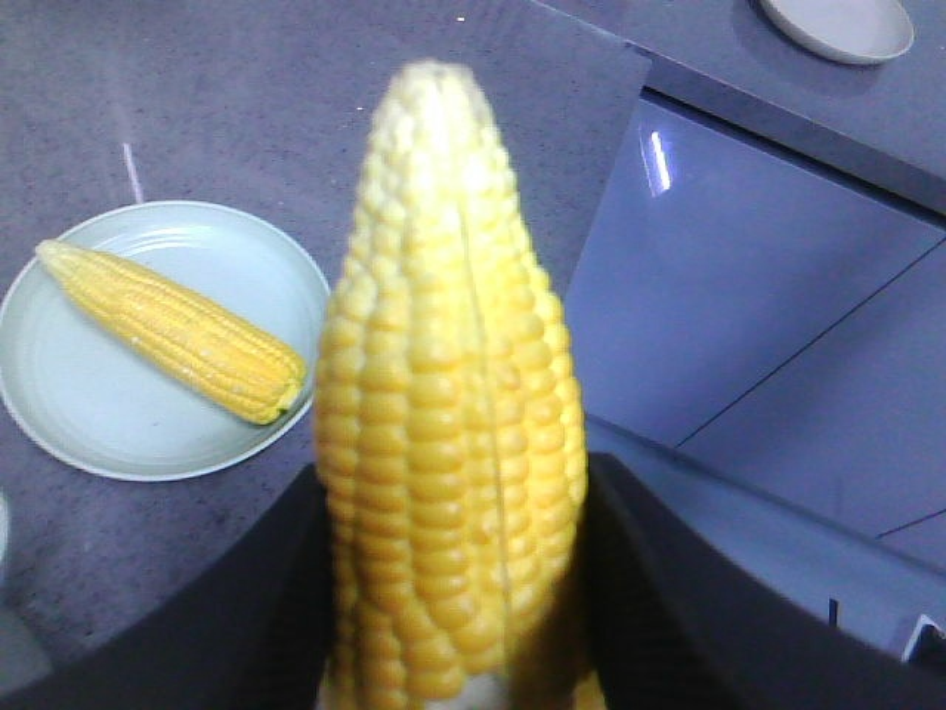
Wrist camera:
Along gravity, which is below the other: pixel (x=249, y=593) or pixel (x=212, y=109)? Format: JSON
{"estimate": "pixel (x=212, y=109)"}
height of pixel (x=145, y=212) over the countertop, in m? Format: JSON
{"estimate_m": 0.028}
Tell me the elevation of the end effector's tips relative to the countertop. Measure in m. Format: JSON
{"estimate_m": 0.311}
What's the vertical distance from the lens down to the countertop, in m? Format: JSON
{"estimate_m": 0.426}
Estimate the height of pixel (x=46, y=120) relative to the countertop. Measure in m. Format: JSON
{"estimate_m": 0.000}
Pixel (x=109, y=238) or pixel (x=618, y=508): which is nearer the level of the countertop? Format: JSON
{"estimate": "pixel (x=109, y=238)"}
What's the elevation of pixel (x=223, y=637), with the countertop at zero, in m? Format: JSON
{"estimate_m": 0.347}
